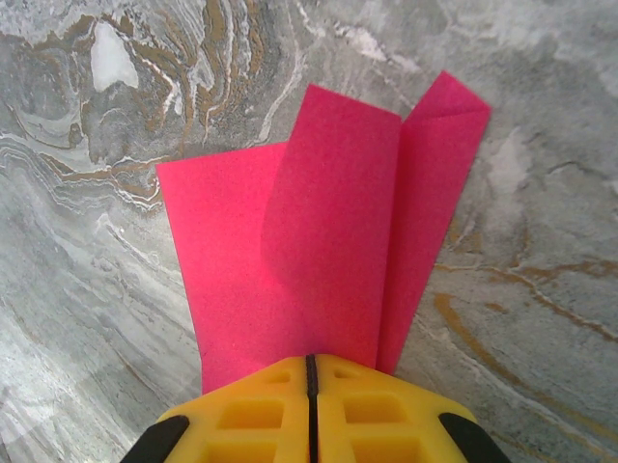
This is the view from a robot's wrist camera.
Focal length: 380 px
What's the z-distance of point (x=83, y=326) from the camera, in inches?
6.4
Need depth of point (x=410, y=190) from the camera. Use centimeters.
7.0
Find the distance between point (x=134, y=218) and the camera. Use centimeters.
11.9
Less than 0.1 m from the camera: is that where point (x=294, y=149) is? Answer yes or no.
yes
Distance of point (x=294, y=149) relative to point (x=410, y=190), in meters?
0.026
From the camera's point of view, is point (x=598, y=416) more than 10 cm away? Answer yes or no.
no
